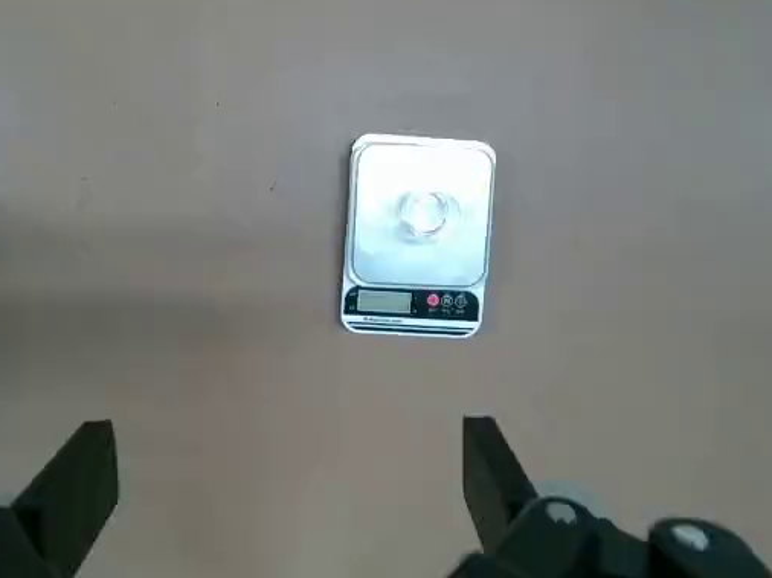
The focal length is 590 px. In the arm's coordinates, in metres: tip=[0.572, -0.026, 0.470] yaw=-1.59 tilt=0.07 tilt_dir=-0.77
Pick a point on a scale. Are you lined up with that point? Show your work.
Scale: pixel (421, 192)
Where the gripper would land: (299, 239)
Offset right in the image ≈ 0.121 m
Offset up in the image ≈ 0.047 m
Image right, in the arm's axes = (cos(yaw), sin(yaw)) = (cos(-1.59), sin(-1.59)) = (-0.019, -1.000)
Image up, in the arm's axes = (-sin(yaw), cos(yaw)) = (1.000, -0.019)
Move = offset right × image right + offset up × image up = 0.121 × (-0.019, -1.000) + 0.047 × (1.000, -0.019) = (0.045, -0.122) m
Target = tip + move = (0.572, -0.026) + (0.045, -0.122) = (0.617, -0.148) m
Distance to move = √(0.045² + (-0.122)²) = 0.130 m
Lined up (within 0.02 m)? 0.130 ≥ 0.02, so no
